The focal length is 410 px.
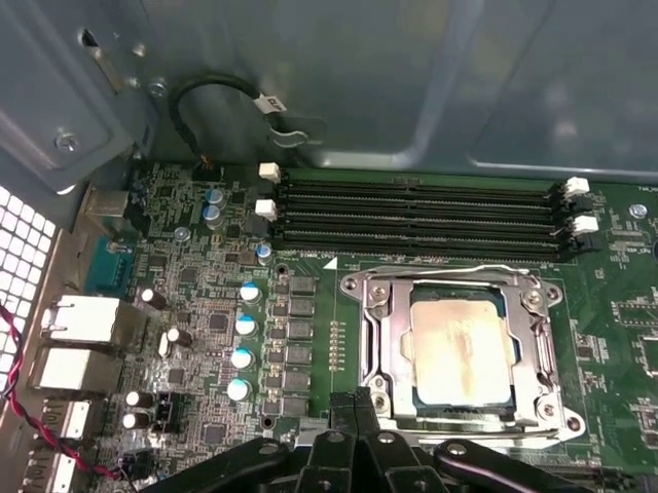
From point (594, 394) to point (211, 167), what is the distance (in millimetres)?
202

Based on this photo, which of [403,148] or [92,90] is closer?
[92,90]

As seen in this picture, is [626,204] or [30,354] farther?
[626,204]

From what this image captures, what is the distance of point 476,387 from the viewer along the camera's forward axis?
0.538 ft

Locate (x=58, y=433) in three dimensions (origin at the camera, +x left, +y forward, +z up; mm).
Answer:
(99, 149, -68)

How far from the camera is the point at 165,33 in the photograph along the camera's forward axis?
0.14 m

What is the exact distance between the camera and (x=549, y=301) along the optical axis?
186mm

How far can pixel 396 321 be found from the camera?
17.5 cm

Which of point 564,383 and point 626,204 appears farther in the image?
point 626,204

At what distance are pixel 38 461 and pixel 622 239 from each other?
269mm

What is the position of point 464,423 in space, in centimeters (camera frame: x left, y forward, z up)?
(-5.5, 16.3, -6.9)

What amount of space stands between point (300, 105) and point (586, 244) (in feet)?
0.46

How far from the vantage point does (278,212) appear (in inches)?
7.37

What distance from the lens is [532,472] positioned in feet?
0.32

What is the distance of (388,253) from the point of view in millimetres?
194

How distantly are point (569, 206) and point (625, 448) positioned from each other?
105 millimetres

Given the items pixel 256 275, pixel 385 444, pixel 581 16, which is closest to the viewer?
pixel 385 444

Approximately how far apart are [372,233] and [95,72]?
127 mm

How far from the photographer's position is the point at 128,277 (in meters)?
0.19

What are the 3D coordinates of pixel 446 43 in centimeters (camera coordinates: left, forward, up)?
(-4.2, 14.3, 7.3)

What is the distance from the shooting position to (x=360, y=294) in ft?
0.61

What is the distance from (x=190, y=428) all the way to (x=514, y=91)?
187mm

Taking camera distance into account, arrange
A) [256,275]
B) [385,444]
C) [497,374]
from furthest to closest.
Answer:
[256,275], [497,374], [385,444]
